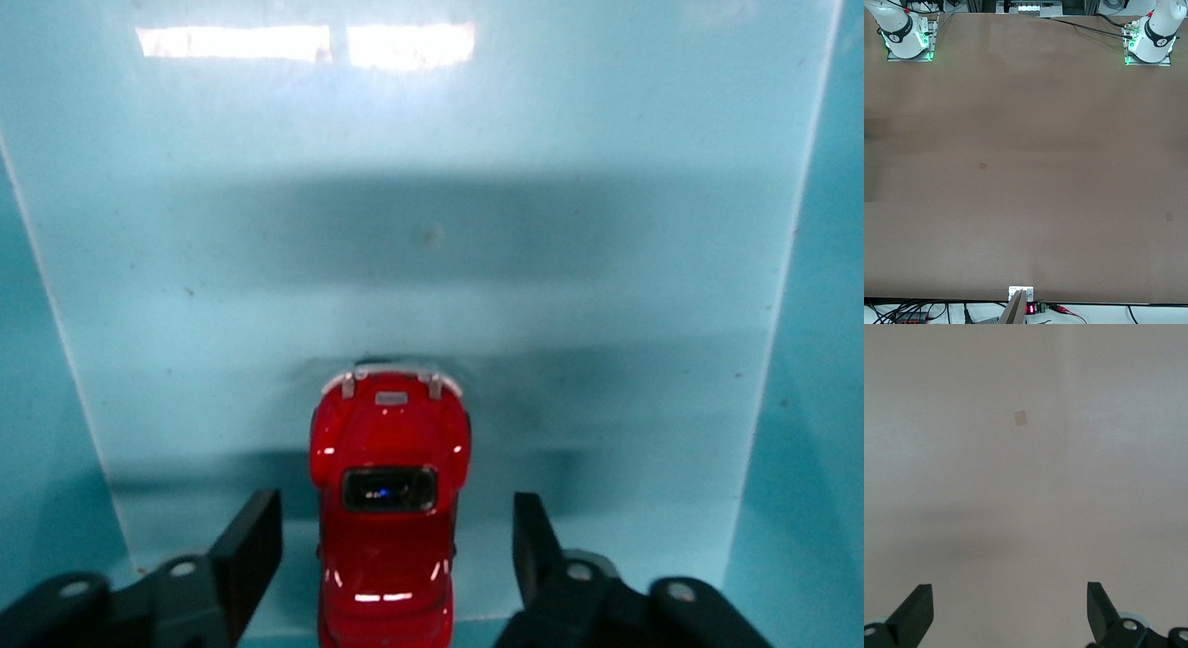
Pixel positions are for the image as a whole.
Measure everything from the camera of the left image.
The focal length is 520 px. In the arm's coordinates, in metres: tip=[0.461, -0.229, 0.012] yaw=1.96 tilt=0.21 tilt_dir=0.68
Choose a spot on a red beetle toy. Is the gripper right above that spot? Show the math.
Red beetle toy: pixel (389, 465)
Going straight down, the gripper lands at: (401, 516)
Offset right in the image ≈ -0.002 m
Offset up in the image ≈ 0.033 m
Image right, in the arm's axes = (cos(yaw), sin(yaw)) = (cos(1.96), sin(1.96)) = (-0.379, 0.925)
Image up, in the arm's axes = (-sin(yaw), cos(yaw)) = (-0.925, -0.379)
Move = offset right * image right + offset up * image up = -0.002 * (-0.379, 0.925) + 0.033 * (-0.925, -0.379) = (-0.030, -0.014) m
Goal = tip + move = (0.461, -0.229) + (-0.030, -0.014) = (0.431, -0.243) m
Distance to move = sqrt((-0.030)^2 + (-0.014)^2) = 0.033 m
Lined up (within 0.02 m)? 0.033 >= 0.02, so no
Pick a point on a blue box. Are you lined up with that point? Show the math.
Blue box: pixel (566, 205)
Going straight down, the gripper lands at: (401, 516)
Offset right in the image ≈ 0.049 m
Offset up in the image ≈ 0.095 m
Image right, in the arm's axes = (cos(yaw), sin(yaw)) = (cos(1.96), sin(1.96)) = (-0.379, 0.925)
Image up, in the arm's axes = (-sin(yaw), cos(yaw)) = (-0.925, -0.379)
Move = offset right * image right + offset up * image up = 0.049 * (-0.379, 0.925) + 0.095 * (-0.925, -0.379) = (-0.106, 0.009) m
Goal = tip + move = (0.461, -0.229) + (-0.106, 0.009) = (0.355, -0.220) m
Distance to move = sqrt((-0.106)^2 + 0.009^2) = 0.106 m
Lined up (within 0.02 m)? 0.106 >= 0.02, so no
